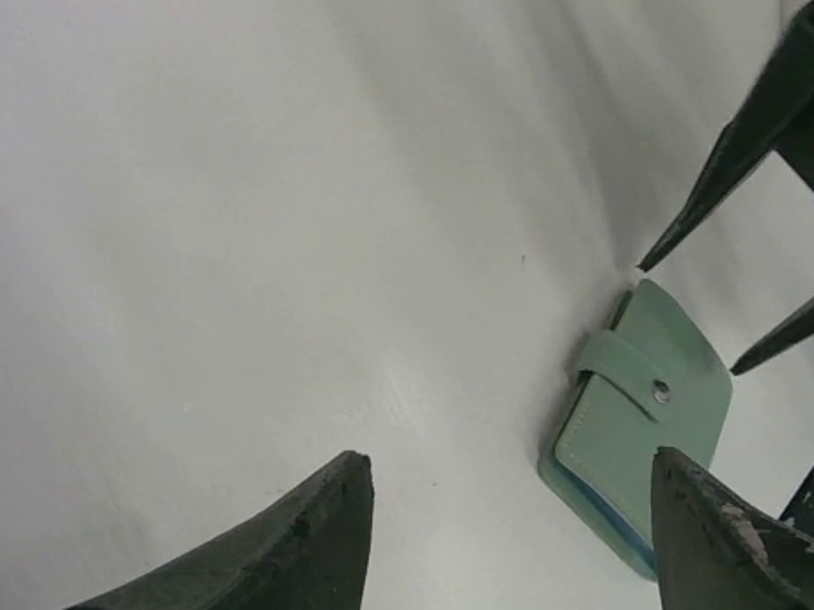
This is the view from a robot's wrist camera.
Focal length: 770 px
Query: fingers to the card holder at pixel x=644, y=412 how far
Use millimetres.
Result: 157 mm.
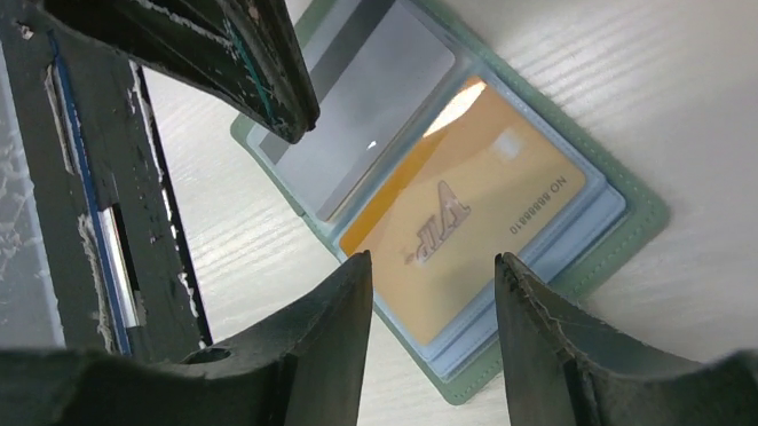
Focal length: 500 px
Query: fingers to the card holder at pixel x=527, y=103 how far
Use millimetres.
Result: 62 mm.
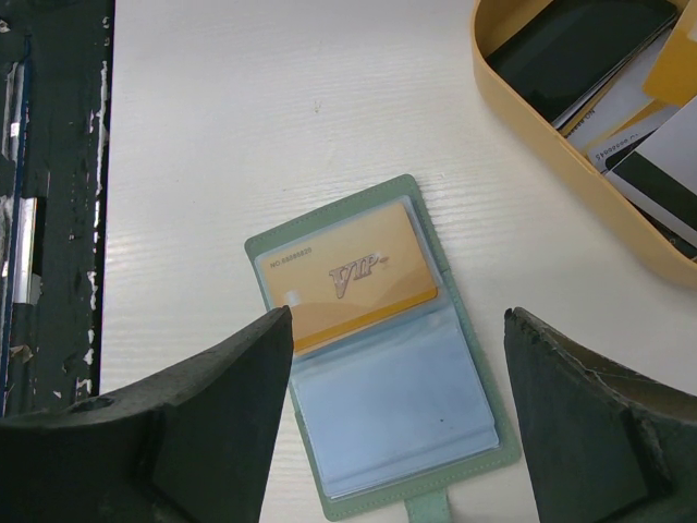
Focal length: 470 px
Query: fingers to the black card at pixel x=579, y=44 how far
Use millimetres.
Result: 185 mm.
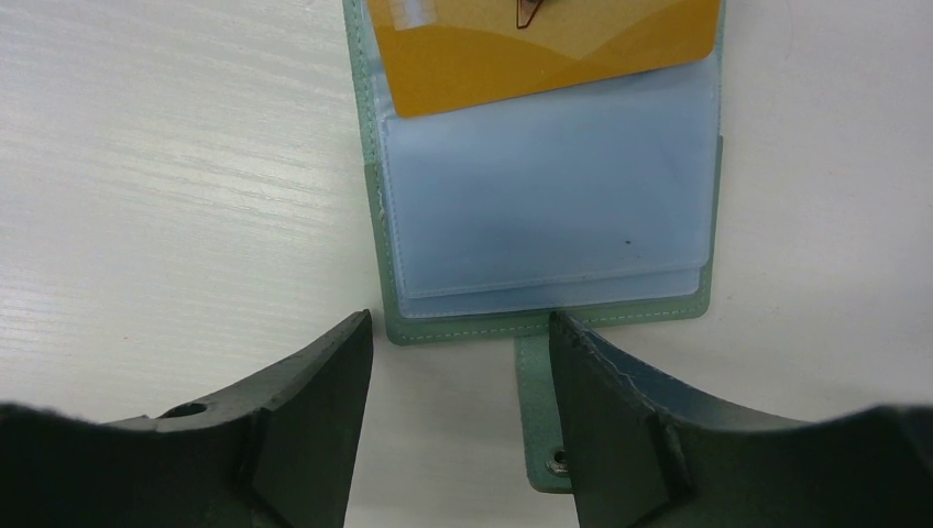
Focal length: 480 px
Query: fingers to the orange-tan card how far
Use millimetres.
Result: 78 mm.
